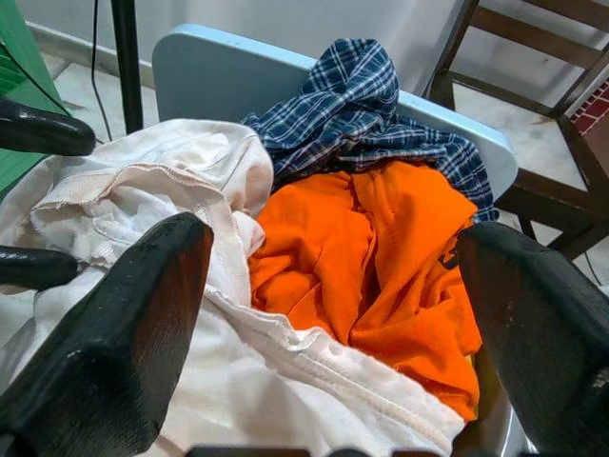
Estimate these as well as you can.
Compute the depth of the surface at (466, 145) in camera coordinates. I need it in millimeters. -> 330
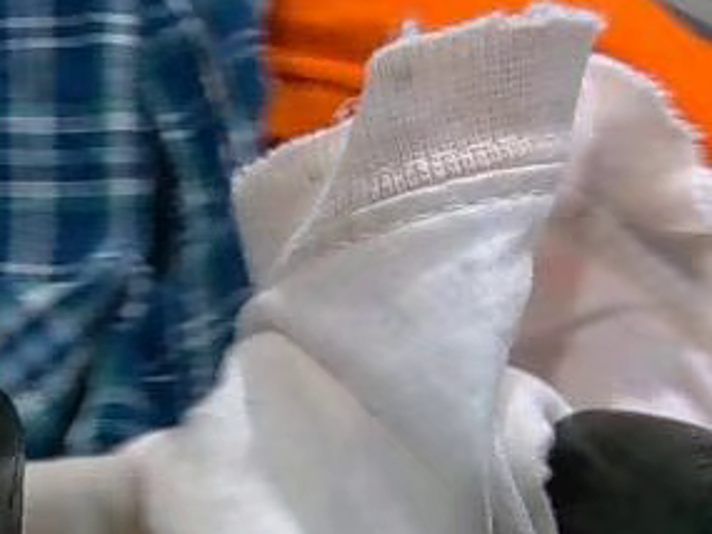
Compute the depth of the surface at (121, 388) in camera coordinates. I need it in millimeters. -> 140
